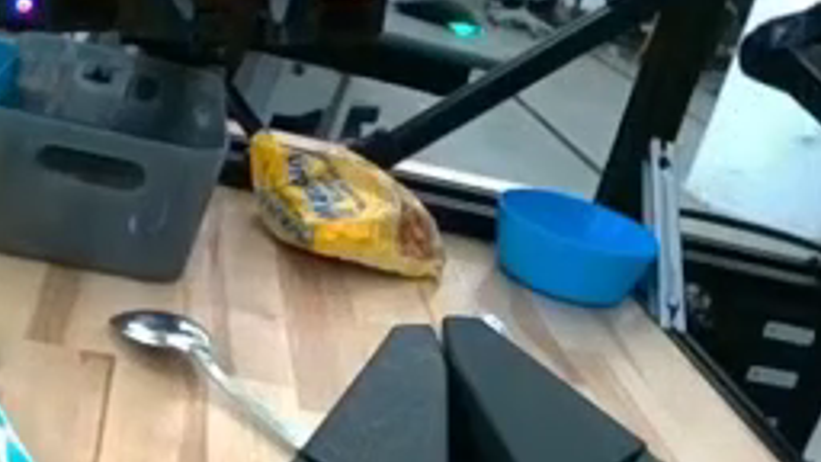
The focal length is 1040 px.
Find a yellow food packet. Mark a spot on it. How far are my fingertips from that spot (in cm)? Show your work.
Where the fingertips would meet: pixel (432, 364), depth ≈ 11.0 cm
Yellow food packet: pixel (338, 210), depth ≈ 66.6 cm
Forward = object depth - fingertip depth = 66.6 - 11.0 = 55.6 cm
Right of the fingertips ≈ -0.9 cm
Down from the fingertips ≈ -0.2 cm
Total distance = √(forward² + right² + down²) = √(55.6² + (-0.9)² + (-0.2)²) = 55.6 cm
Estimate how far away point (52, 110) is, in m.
0.713
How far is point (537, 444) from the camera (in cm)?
7.6
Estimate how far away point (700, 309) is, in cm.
83.0
